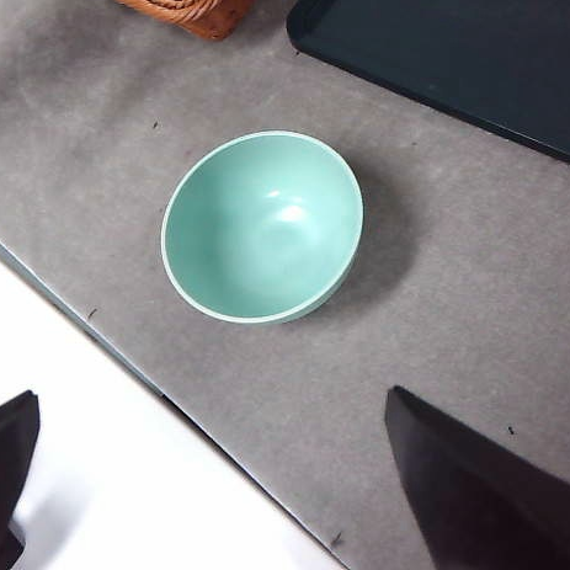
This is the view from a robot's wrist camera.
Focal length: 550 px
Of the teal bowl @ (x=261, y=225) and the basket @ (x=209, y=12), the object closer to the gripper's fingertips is the teal bowl.
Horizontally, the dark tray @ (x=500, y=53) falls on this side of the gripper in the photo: right
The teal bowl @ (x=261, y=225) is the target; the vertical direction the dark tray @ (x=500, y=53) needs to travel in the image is down.
